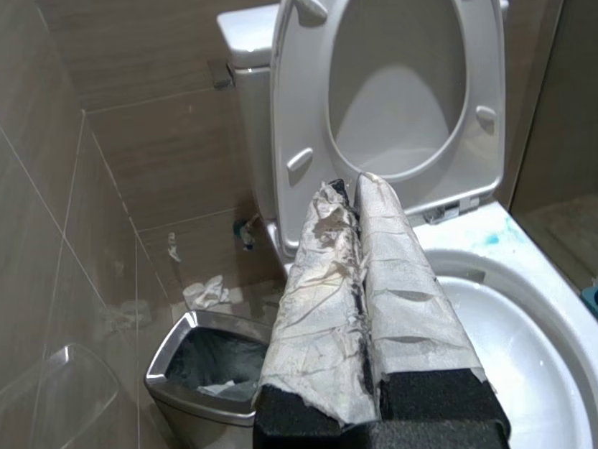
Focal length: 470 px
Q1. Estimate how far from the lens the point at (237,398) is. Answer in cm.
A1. Roughly 79.7 cm from the viewpoint.

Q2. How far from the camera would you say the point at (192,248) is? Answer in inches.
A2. Somewhere near 47.0 in.

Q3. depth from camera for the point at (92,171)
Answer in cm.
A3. It's about 86.0 cm away.

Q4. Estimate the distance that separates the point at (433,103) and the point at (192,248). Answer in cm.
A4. About 71.1 cm.

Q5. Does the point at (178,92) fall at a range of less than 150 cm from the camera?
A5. Yep.

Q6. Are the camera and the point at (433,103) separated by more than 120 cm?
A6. Nope.

